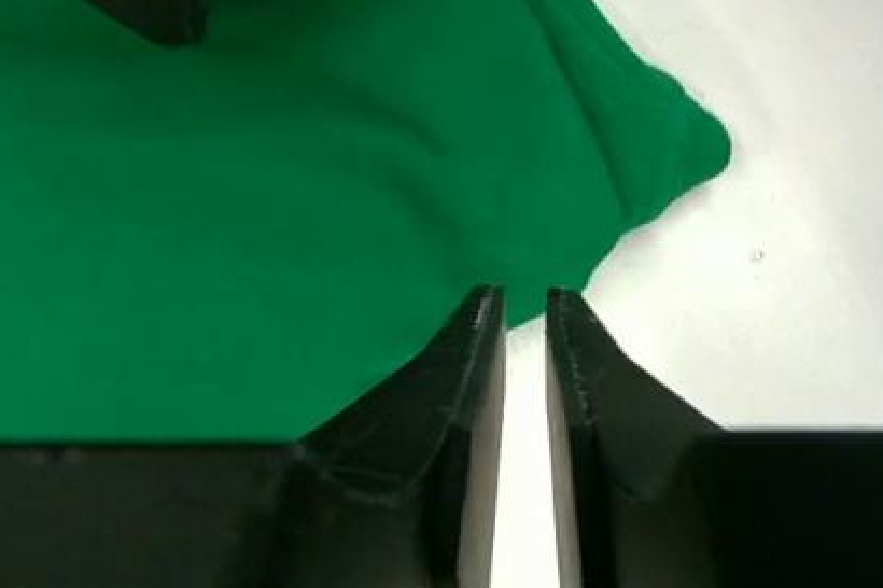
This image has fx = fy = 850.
Tool tip moves 10 centimetres along its heading. Still short of the bright green t-shirt at (164, 169) afterwards?
a. Yes b. No
b. No
Tell me the sideways offset of the bright green t-shirt at (164, 169) relative to the end effector.
a. 8 centimetres left b. 8 centimetres right
a. 8 centimetres left
